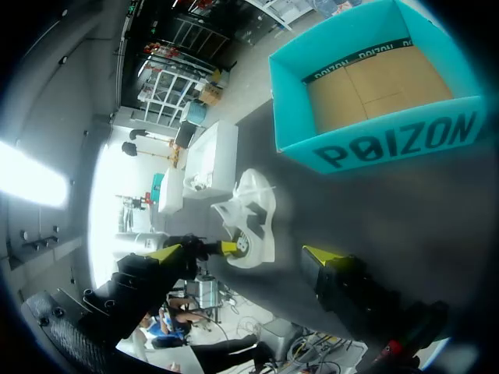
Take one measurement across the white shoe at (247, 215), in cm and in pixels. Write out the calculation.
Actual size ≈ 23.2 cm
Endpoints: (238, 183), (261, 263)
Size in pixels = √((261 - 238)² + (263 - 183)²) = 83 px
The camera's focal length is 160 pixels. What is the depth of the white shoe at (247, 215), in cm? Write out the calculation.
Distance = focal length × actual size / size in pixels = 160 × 23.2 / 83 = 44.7 cm
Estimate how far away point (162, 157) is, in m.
4.26
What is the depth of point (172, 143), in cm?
432.9
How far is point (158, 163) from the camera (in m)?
4.18
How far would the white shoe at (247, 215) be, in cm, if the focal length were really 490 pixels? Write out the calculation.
Distance = focal length × actual size / size in pixels = 490 × 23.2 / 83 = 137.0 cm
